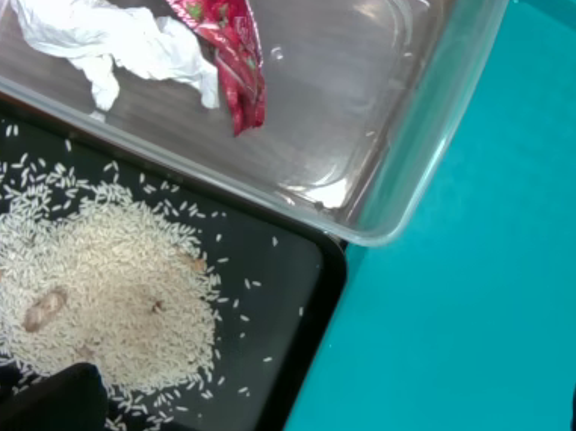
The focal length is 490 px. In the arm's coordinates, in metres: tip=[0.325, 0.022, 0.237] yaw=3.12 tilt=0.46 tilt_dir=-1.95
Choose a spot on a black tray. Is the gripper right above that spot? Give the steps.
Black tray: pixel (297, 277)
Where the gripper would land: (280, 256)
Offset right in the picture: about 0.011 m
Offset up in the picture: about -0.015 m
Picture right, in the arm's axes = (cos(yaw), sin(yaw)) = (cos(3.12), sin(3.12)) = (-1.000, 0.022)
Picture up, in the arm's axes = (-sin(yaw), cos(yaw)) = (-0.022, -1.000)
Move = offset right * picture right + offset up * picture up = 0.011 * (-1.000, 0.022) + (-0.015) * (-0.022, -1.000) = (-0.011, 0.015) m
Target = tip + move = (0.325, 0.022) + (-0.011, 0.015) = (0.314, 0.037) m
Length of the move = sqrt((-0.011)^2 + 0.015^2) = 0.019 m
Lined up (within 0.02 m)? 0.019 < 0.02, so yes
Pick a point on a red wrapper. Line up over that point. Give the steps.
Red wrapper: pixel (218, 20)
Where the gripper would land: (280, 256)
Offset right in the picture: about -0.040 m
Offset up in the picture: about 0.141 m
Picture right, in the arm's axes = (cos(yaw), sin(yaw)) = (cos(3.12), sin(3.12)) = (-1.000, 0.022)
Picture up, in the arm's axes = (-sin(yaw), cos(yaw)) = (-0.022, -1.000)
Move = offset right * picture right + offset up * picture up = -0.040 * (-1.000, 0.022) + 0.141 * (-0.022, -1.000) = (0.037, -0.142) m
Target = tip + move = (0.325, 0.022) + (0.037, -0.142) = (0.362, -0.120) m
Length of the move = sqrt(0.037^2 + (-0.142)^2) = 0.147 m
Lined up before moving (within 0.02 m)? 0.147 >= 0.02, so no
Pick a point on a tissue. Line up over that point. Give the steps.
Tissue: pixel (100, 27)
Where the gripper would land: (280, 256)
Offset right in the picture: about -0.104 m
Offset up in the picture: about 0.132 m
Picture right, in the arm's axes = (cos(yaw), sin(yaw)) = (cos(3.12), sin(3.12)) = (-1.000, 0.022)
Picture up, in the arm's axes = (-sin(yaw), cos(yaw)) = (-0.022, -1.000)
Move = offset right * picture right + offset up * picture up = -0.104 * (-1.000, 0.022) + 0.132 * (-0.022, -1.000) = (0.101, -0.134) m
Target = tip + move = (0.325, 0.022) + (0.101, -0.134) = (0.426, -0.112) m
Length of the move = sqrt(0.101^2 + (-0.134)^2) = 0.168 m
Lined up before moving (within 0.02 m)? 0.168 >= 0.02, so no
